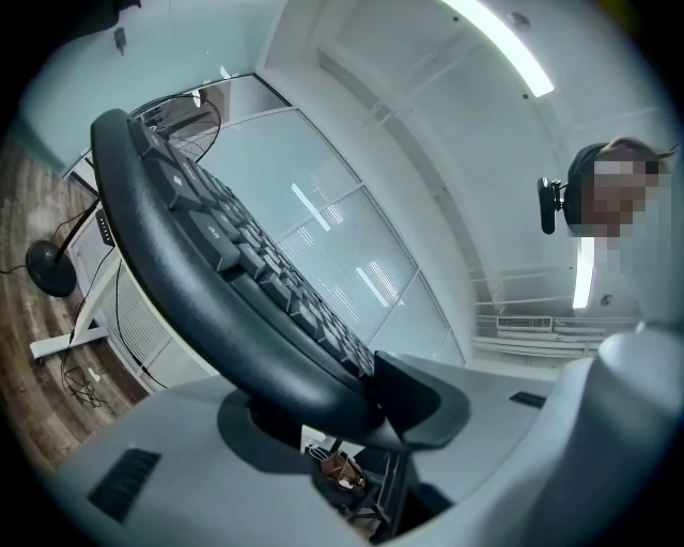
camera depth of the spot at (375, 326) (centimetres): 133
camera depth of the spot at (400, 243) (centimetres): 158
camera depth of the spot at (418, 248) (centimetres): 167
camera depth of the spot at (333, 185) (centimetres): 125
